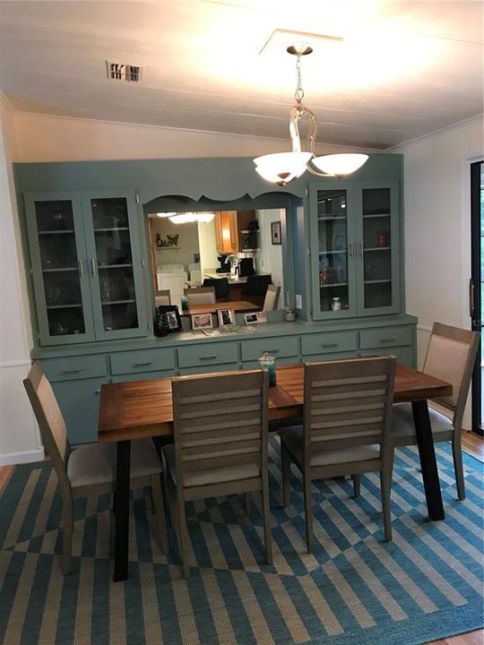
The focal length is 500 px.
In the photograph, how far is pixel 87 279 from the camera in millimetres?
3869

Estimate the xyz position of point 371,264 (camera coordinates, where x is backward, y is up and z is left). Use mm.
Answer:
(-4398, 512, -1146)

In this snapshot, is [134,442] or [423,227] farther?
[423,227]

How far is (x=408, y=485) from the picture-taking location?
302 cm

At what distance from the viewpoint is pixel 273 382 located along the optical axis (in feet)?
9.05

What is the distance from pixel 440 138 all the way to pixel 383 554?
299cm

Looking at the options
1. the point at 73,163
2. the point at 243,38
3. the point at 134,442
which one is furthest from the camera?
the point at 73,163

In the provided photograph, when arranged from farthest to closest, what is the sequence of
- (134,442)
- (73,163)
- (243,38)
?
(73,163), (134,442), (243,38)

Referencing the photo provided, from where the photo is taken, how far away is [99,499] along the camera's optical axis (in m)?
3.09

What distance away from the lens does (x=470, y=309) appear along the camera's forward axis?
12.0 ft

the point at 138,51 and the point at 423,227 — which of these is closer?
the point at 138,51

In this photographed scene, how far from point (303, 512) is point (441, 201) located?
2.55 m

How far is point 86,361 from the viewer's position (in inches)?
149

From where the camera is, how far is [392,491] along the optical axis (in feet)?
9.73

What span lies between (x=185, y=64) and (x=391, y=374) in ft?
6.29

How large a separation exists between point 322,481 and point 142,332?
5.96ft

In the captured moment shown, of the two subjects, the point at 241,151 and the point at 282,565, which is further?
the point at 241,151

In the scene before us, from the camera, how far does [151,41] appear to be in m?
2.34

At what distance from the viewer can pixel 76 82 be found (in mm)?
3086

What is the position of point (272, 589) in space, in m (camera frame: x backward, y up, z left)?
(-2.20, -1.19, -0.13)

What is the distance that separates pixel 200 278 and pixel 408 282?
1.83m

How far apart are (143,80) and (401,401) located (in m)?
2.34

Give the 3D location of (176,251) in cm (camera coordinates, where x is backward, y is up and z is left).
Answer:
(-428, 61, 57)
